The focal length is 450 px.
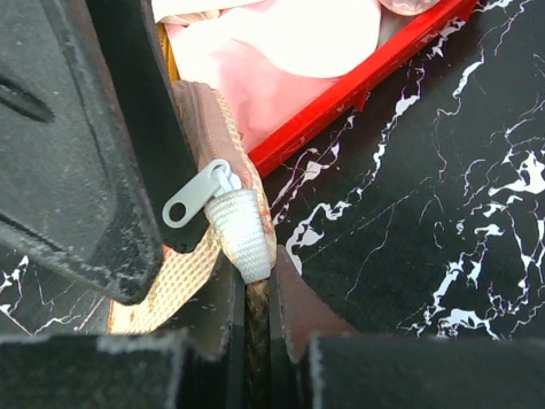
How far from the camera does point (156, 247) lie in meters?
0.082

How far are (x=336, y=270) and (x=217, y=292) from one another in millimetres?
288

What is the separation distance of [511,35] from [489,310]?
0.892 ft

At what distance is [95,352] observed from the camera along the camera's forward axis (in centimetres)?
3.3

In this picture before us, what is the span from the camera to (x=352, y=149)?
413mm

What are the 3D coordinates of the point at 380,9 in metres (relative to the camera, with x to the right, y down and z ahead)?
(0.093, -0.168, 0.384)

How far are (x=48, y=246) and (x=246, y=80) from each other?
0.307 metres

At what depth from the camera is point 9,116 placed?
75mm

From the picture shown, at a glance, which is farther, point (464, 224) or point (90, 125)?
point (464, 224)

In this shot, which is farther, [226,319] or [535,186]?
[535,186]

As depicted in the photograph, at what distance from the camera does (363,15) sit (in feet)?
1.238

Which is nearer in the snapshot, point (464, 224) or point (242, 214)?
point (242, 214)

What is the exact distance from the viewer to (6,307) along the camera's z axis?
387 mm

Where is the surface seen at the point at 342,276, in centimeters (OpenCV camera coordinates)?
(5.8, 5.9, 37.6)

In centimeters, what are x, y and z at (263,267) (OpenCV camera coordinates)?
(-0.2, 1.6, 11.3)

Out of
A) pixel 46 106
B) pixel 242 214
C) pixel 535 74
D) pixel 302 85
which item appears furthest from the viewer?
pixel 535 74

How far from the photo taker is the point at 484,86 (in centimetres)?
42.4

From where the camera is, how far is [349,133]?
418mm

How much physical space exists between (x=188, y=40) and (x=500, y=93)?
29.0cm

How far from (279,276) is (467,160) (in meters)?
0.342

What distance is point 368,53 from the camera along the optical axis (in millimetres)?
365

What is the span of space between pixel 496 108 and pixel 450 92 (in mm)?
43

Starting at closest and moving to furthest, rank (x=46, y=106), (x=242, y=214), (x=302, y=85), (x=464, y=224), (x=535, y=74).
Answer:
(x=46, y=106)
(x=242, y=214)
(x=302, y=85)
(x=464, y=224)
(x=535, y=74)
